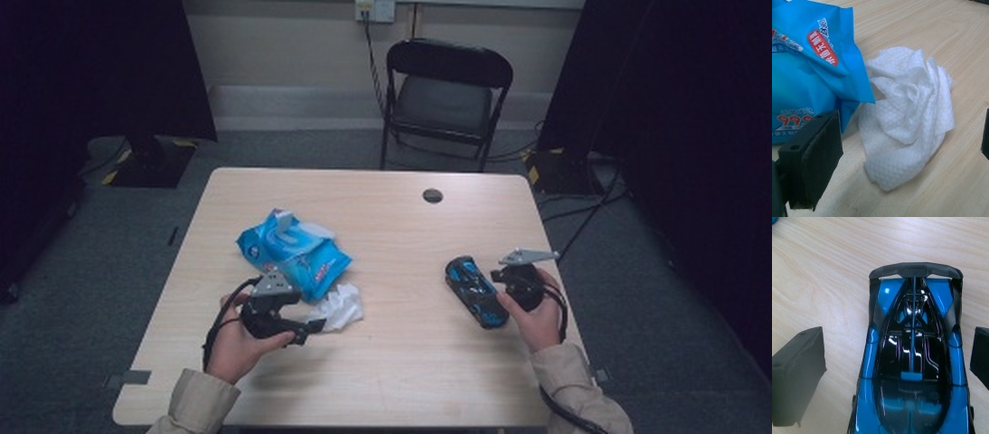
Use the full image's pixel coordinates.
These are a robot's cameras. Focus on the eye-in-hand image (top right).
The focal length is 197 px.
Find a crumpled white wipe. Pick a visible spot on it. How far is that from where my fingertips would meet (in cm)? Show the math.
Where the fingertips would meet: pixel (910, 111), depth ≈ 11.2 cm
Crumpled white wipe: pixel (907, 113), depth ≈ 14.9 cm
Forward = object depth - fingertip depth = 14.9 - 11.2 = 3.7 cm
Right of the fingertips ≈ 0.1 cm
Down from the fingertips ≈ 0.2 cm
Total distance = √(forward² + right² + down²) = √(3.7² + 0.1² + 0.2²) = 3.7 cm
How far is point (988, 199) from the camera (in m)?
0.14
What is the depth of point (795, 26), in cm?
15.0
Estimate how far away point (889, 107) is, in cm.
15.5
